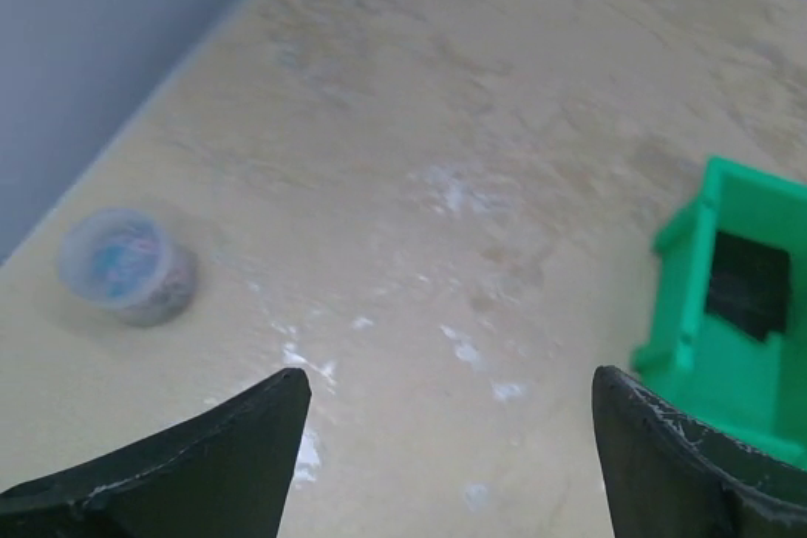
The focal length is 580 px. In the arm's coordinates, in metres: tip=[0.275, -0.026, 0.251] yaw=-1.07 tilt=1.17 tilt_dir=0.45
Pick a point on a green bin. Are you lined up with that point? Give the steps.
Green bin: at (790, 393)
Spot straight below the gripper: (420, 442)
Gap right in the image ≈ 0.250 m
Gap up in the image ≈ 0.032 m
Image right, in the arm's axes = (cos(yaw), sin(yaw)) = (cos(-1.07), sin(-1.07)) = (0.480, -0.877)
Image up, in the arm's axes = (-sin(yaw), cos(yaw)) = (0.877, 0.480)
Move = gap right · image right + gap up · image up = 0.250 · (0.480, -0.877) + 0.032 · (0.877, 0.480) = (0.148, -0.204) m
New position = tip + move = (0.275, -0.026) + (0.148, -0.204) = (0.423, -0.230) m
Distance to move = √(0.148² + (-0.204)²) = 0.252 m
Lined up (within 0.02 m)? 0.252 ≥ 0.02, so no
